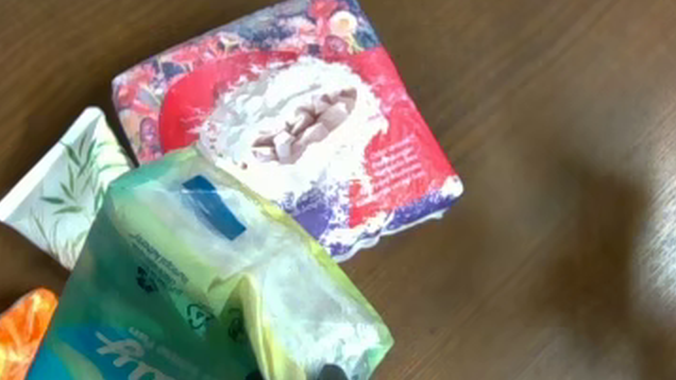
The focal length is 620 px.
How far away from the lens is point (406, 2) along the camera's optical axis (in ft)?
1.218

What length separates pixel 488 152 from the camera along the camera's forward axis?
365 millimetres

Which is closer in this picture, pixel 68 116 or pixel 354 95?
pixel 354 95

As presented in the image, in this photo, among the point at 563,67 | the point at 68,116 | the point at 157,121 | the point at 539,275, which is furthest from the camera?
the point at 563,67

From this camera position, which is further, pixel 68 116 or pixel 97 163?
pixel 68 116

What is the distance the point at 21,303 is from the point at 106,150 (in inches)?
3.36

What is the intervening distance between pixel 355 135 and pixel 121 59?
0.147m

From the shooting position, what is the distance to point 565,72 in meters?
0.383

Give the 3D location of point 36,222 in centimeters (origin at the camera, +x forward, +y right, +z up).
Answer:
(29.3, -14.8, -1.6)

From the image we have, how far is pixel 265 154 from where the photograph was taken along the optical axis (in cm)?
27.6

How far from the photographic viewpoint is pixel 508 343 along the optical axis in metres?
0.350

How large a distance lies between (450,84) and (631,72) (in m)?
0.119

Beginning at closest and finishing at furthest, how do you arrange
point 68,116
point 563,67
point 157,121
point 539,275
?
1. point 157,121
2. point 68,116
3. point 539,275
4. point 563,67

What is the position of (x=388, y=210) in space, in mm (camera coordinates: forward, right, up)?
(289, 23, -10)

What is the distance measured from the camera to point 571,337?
14.07 inches

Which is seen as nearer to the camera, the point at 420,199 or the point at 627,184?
the point at 420,199

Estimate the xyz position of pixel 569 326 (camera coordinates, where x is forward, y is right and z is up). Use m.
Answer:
(0.358, 0.131, -0.078)

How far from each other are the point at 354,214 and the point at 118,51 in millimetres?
166

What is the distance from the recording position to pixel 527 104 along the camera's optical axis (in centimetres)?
37.5

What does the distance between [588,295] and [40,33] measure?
345mm

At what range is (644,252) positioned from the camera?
374mm

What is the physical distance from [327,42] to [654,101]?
0.730 ft

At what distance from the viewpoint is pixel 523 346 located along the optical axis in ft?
1.153
